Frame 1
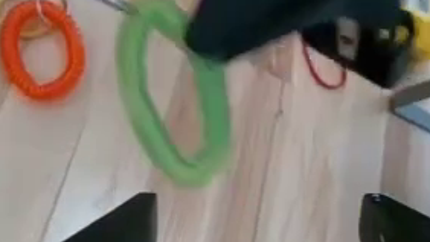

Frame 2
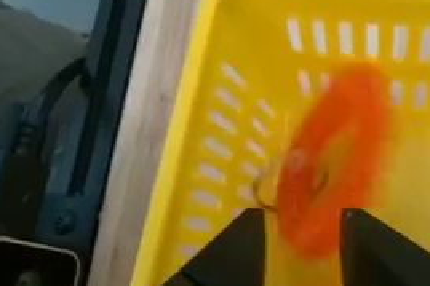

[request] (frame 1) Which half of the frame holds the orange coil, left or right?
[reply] left
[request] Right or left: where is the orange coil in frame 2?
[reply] right
